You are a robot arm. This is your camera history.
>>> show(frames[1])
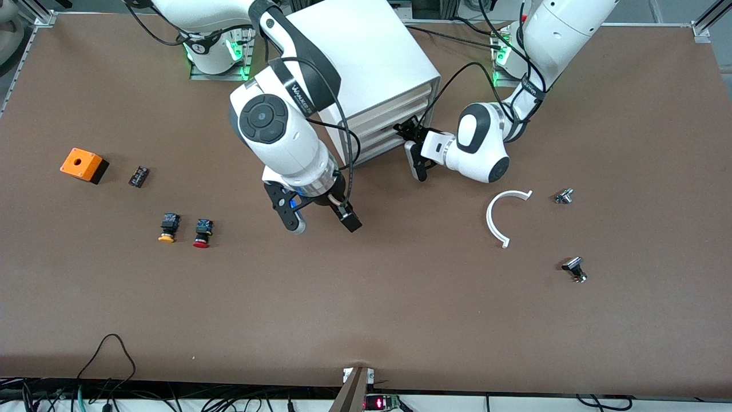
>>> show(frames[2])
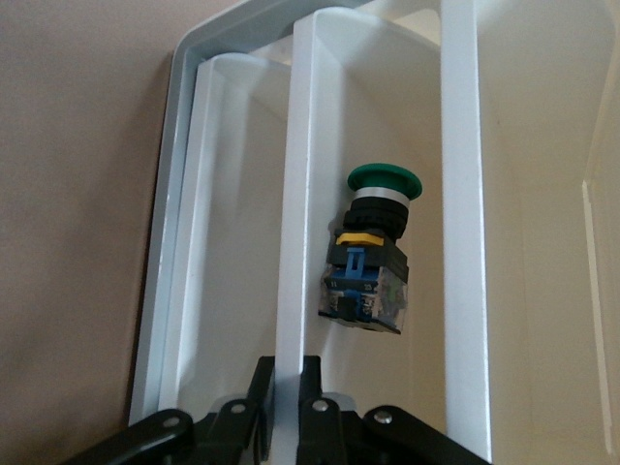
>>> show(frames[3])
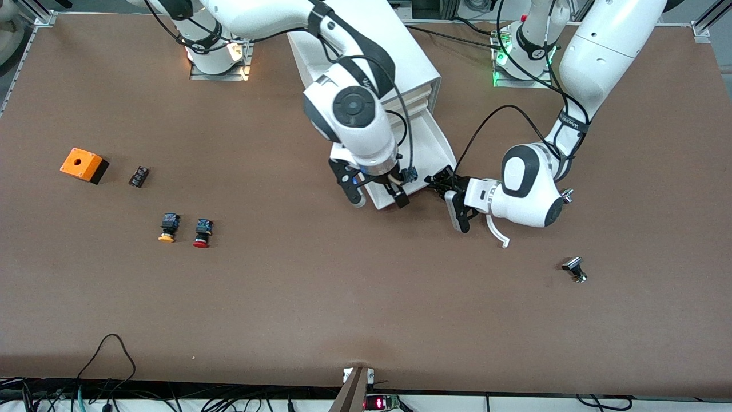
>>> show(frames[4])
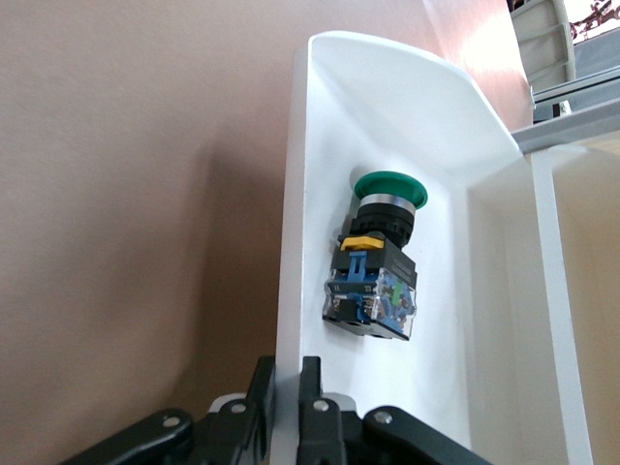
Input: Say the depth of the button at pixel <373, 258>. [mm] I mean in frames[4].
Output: 188 mm
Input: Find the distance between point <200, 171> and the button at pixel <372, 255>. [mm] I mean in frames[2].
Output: 95 mm
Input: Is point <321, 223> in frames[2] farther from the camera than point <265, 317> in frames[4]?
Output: nope
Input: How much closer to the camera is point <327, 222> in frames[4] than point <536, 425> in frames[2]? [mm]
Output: 157 mm
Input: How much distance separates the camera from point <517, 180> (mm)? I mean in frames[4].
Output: 303 mm
